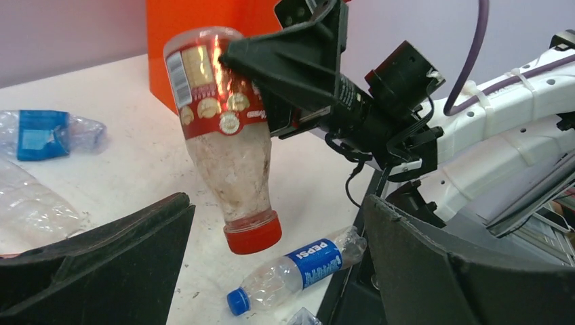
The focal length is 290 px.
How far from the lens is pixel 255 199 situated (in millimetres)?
197

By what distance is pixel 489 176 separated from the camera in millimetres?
402

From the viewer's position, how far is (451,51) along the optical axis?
59.8 cm

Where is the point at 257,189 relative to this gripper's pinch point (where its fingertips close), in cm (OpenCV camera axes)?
(-1.4, -0.1, 4.8)

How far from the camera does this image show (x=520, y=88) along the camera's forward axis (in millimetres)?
325

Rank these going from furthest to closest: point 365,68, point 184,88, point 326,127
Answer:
point 365,68 → point 326,127 → point 184,88

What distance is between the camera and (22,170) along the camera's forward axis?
0.39 meters

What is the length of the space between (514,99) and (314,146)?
0.46 metres

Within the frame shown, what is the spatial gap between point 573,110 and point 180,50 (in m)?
0.42

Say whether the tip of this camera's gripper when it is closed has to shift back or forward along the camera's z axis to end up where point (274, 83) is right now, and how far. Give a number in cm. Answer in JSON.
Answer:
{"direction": "forward", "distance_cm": 4.1}

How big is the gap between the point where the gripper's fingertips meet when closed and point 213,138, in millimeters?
61

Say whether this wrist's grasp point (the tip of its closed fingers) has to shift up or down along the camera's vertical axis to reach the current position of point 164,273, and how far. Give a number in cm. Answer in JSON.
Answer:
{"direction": "down", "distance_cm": 2.6}

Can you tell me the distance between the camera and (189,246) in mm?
439

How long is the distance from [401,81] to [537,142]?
0.24 meters

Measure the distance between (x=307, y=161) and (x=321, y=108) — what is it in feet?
1.57

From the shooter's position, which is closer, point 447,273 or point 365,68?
point 447,273

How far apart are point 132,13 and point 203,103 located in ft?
2.38

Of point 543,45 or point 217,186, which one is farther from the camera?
point 543,45

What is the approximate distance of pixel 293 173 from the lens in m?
0.64

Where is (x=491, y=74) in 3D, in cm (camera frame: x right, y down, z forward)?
(41.3, -18.5, 58.1)

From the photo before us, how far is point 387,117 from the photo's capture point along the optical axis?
297 millimetres

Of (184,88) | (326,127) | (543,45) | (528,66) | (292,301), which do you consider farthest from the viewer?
(543,45)

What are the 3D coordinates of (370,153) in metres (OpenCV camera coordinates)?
(0.094, -0.014, 0.325)

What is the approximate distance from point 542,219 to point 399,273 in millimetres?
1092

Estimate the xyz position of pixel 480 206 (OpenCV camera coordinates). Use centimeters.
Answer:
(48.5, 10.0, 72.5)

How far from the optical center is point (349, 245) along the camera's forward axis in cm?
45.9

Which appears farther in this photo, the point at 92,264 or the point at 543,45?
the point at 543,45
